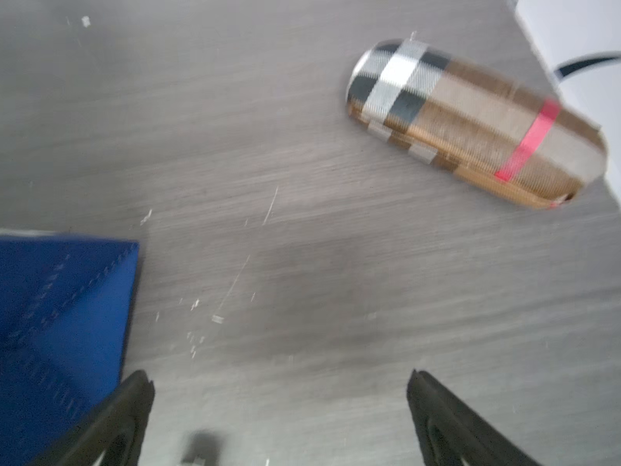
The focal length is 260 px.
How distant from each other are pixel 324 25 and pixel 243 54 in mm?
79

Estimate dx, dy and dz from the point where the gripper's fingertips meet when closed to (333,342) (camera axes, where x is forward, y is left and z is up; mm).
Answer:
(69, -22, -12)

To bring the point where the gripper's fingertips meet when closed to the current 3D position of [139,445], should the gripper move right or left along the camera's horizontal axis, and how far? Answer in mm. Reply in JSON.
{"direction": "left", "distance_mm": 51}

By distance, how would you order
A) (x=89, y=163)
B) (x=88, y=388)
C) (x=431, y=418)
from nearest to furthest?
(x=431, y=418) < (x=88, y=388) < (x=89, y=163)

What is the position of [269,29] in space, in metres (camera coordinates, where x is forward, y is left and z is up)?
(0.240, 0.039, 0.176)

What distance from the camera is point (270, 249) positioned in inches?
7.02

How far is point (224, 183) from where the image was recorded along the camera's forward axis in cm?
19.1

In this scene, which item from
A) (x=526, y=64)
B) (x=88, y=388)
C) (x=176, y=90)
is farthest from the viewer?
(x=526, y=64)

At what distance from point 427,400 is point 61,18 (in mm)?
402

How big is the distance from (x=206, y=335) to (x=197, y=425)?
47mm

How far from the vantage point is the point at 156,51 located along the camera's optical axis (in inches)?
8.99

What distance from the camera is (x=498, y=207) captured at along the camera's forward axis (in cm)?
19.6

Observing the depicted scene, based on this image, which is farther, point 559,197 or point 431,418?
point 559,197

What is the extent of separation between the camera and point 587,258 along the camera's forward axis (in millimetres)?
188

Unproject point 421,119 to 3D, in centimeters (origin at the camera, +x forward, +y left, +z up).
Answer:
(17.8, -7.1, 6.9)

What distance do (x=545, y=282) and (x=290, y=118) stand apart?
20.5 centimetres

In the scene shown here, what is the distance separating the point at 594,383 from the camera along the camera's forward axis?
0.544 ft

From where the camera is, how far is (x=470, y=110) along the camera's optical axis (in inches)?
6.79

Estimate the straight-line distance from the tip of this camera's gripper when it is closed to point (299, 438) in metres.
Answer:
0.08

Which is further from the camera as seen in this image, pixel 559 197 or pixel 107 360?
pixel 559 197

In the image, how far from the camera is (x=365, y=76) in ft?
0.61

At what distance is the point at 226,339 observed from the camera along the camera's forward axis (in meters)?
0.16

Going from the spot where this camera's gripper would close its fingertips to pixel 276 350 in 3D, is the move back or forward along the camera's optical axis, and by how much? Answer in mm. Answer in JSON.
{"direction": "forward", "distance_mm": 66}

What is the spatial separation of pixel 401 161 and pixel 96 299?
22.4cm

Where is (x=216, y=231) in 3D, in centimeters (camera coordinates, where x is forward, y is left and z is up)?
(18.0, 6.8, 0.1)

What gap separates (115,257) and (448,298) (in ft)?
0.69

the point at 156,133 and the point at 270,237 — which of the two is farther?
the point at 156,133
